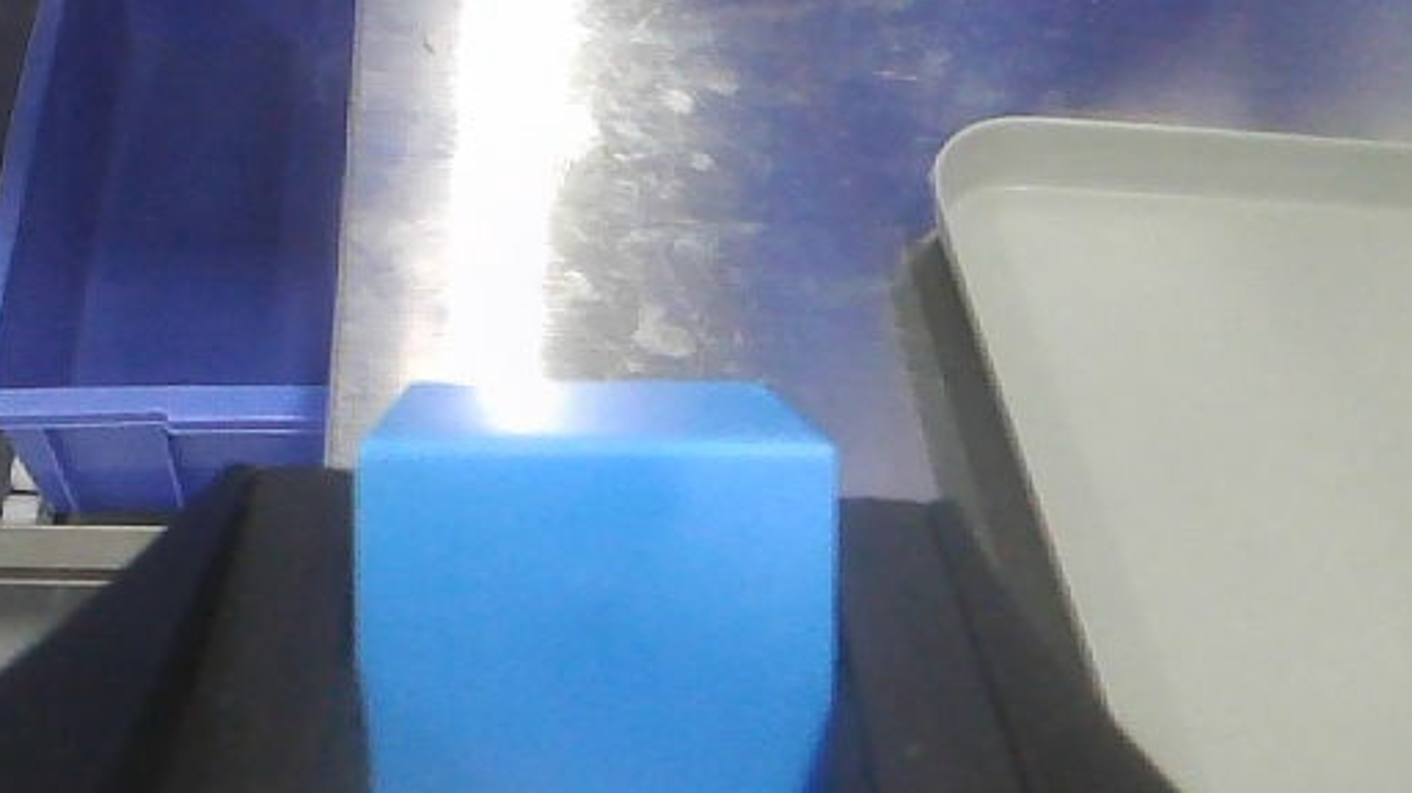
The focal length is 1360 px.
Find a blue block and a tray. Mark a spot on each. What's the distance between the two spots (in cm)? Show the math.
Blue block: pixel (601, 560), depth ≈ 9.3 cm
Tray: pixel (1220, 318), depth ≈ 33.8 cm
Difference in the image plane ≈ 16.1 cm
Depth difference = 33.8 - 9.3 = 24.5 cm
Straight-line distance = √(difference in the image plane² + depth difference²) = √(16.1² + 24.5²) = 29.3 cm
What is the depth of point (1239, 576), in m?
0.286
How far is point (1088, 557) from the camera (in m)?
0.286
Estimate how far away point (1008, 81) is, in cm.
40.5
